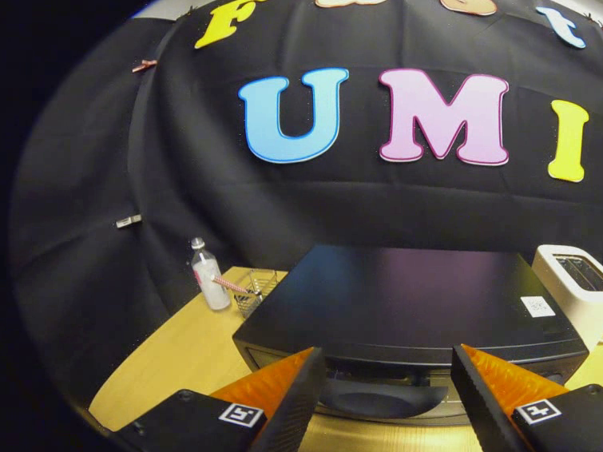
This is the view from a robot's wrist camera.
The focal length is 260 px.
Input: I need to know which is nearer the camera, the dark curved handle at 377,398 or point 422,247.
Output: The dark curved handle at 377,398.
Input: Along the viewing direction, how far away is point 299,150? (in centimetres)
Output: 70.2 centimetres.
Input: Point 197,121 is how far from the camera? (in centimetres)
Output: 73.6 centimetres.
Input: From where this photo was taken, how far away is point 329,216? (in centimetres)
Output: 73.0 centimetres.
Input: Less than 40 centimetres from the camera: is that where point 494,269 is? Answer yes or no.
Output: Yes.
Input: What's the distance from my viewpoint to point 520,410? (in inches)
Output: 1.6 inches.
